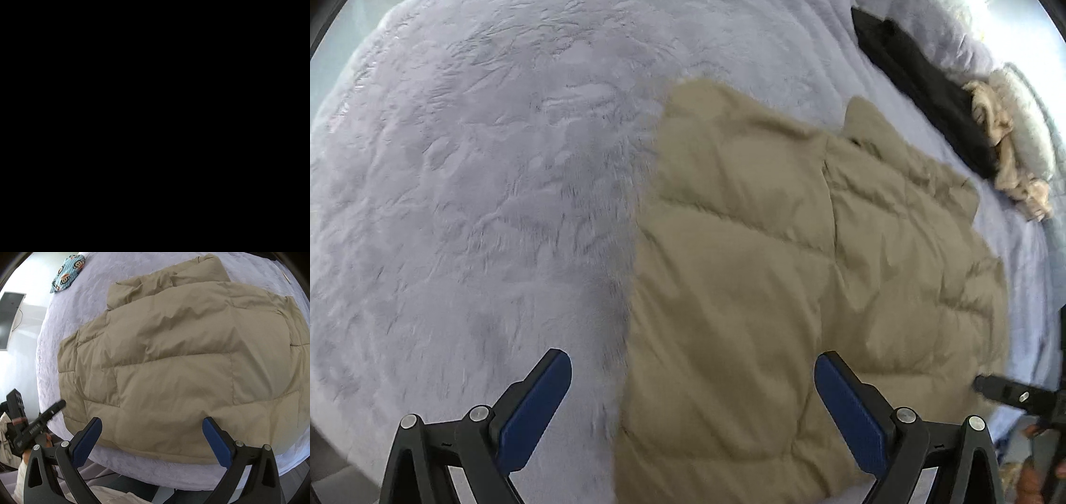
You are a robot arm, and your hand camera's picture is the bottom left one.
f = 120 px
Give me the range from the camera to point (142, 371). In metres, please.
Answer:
0.157 metres or so.
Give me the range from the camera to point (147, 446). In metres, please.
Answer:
0.156 metres or so.
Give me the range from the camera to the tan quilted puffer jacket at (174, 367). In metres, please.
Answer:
0.141 metres or so.
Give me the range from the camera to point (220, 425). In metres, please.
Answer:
0.116 metres or so.
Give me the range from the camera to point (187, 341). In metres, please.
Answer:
0.135 metres or so.
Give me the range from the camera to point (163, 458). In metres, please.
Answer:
0.158 metres or so.
